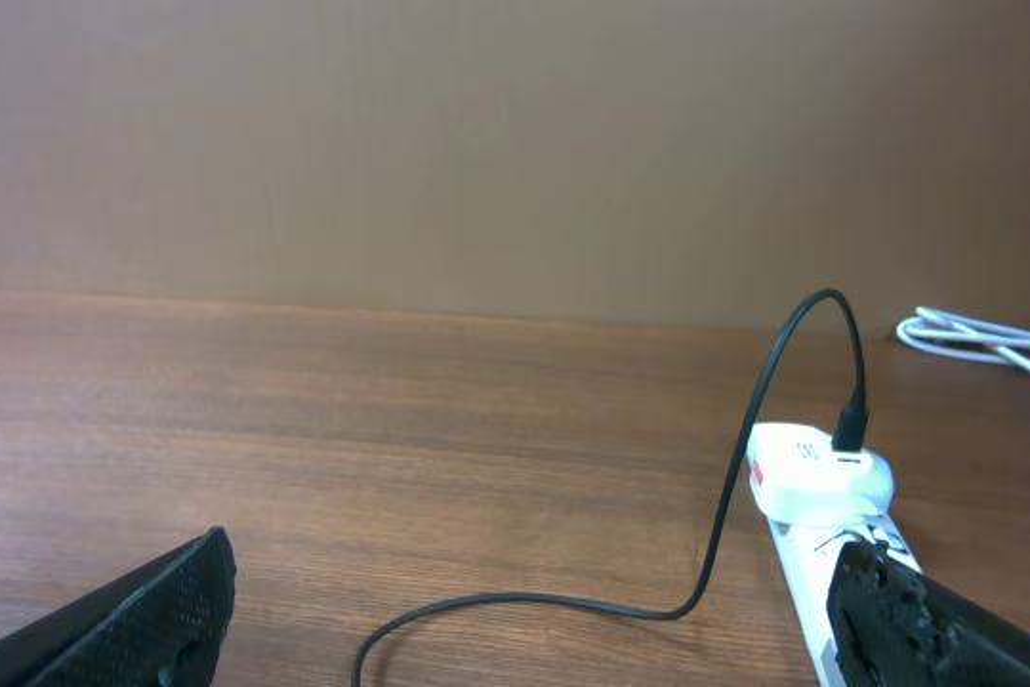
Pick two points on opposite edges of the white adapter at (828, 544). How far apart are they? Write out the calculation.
Real span ≈ 6.3 cm
Edge pixels: (781, 561), (891, 523)
Apparent span = √((891 − 781)² + (561 − 523)²) = 116 px
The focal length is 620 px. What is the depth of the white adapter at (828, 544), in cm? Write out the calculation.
Distance from the camera = focal length × real span / apparent span = 620 × 6.3 / 116 = 33.7 cm
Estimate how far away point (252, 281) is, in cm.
65.5
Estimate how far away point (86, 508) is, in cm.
37.1
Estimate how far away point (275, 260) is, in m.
0.643
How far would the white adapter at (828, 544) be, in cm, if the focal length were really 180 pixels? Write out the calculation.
Distance from the camera = focal length × real span / apparent span = 180 × 6.3 / 116 = 9.8 cm
